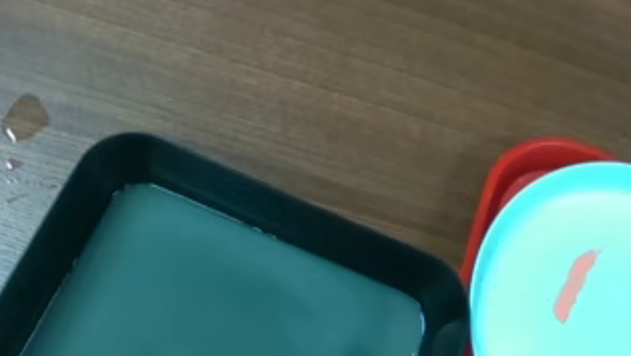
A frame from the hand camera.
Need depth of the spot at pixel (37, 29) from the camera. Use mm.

Approximately 358 millimetres

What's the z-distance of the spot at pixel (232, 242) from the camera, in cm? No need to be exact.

Approximately 32 centimetres

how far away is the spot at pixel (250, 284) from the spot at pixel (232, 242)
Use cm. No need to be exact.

Approximately 2 centimetres

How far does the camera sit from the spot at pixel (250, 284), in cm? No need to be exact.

Approximately 32 centimetres

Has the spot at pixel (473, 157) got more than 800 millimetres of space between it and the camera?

No

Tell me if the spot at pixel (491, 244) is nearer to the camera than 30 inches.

Yes

